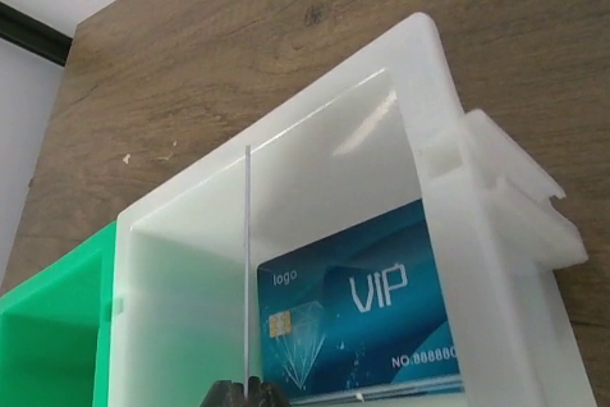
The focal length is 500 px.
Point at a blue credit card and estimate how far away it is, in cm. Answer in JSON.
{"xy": [352, 306], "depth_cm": 16.5}
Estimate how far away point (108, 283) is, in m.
0.176
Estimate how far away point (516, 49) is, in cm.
16.9
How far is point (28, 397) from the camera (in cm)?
24.5
